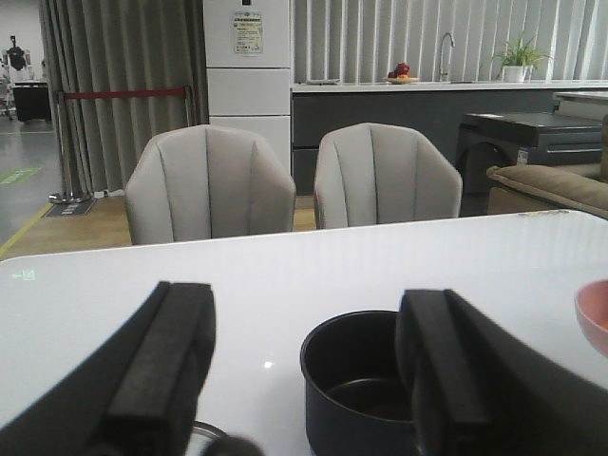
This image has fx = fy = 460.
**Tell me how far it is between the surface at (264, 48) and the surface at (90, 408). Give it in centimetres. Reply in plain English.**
distance from the surface at (264, 48) to the surface at (90, 408) is roughly 311.0 cm

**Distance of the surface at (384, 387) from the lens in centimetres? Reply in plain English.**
The surface at (384, 387) sits 52.5 cm from the camera.

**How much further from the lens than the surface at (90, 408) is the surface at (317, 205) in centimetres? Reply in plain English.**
Compared with the surface at (90, 408), the surface at (317, 205) is farther from the lens by 127.7 cm.

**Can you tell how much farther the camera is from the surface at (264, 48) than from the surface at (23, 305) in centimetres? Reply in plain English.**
The surface at (264, 48) is more remote from the camera than the surface at (23, 305) by 228.7 cm.

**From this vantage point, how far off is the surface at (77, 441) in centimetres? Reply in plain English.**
From the viewpoint of this photo, the surface at (77, 441) is 6.3 cm away.

